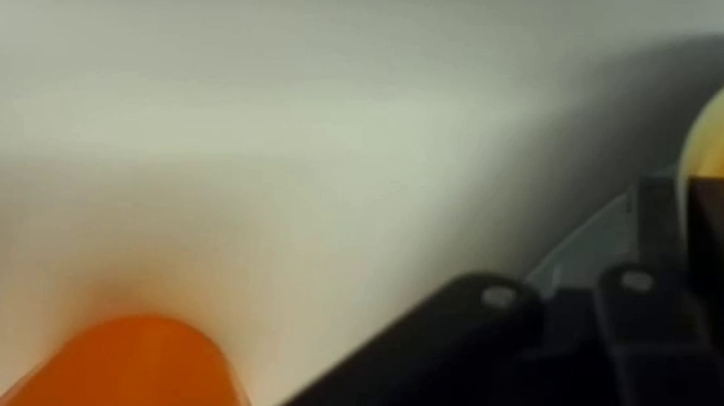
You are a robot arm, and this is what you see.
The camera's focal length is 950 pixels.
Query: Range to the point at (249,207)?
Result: The camera depth at the point at (249,207) is 10.4 inches.
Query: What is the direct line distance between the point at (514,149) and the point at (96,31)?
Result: The real-world distance between the point at (514,149) and the point at (96,31) is approximately 4.5 inches.
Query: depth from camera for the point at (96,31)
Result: From the lens, the point at (96,31) is about 9.7 inches away.
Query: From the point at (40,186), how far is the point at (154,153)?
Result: Measured point to point, the point at (40,186) and the point at (154,153) are 1.1 inches apart.
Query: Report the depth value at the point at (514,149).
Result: The camera sees the point at (514,149) at a depth of 10.5 inches.
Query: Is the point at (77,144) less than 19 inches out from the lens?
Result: Yes
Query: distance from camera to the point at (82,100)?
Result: The z-distance from the camera to the point at (82,100) is 9.9 inches.
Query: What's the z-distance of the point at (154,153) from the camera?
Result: The depth of the point at (154,153) is 10.1 inches.
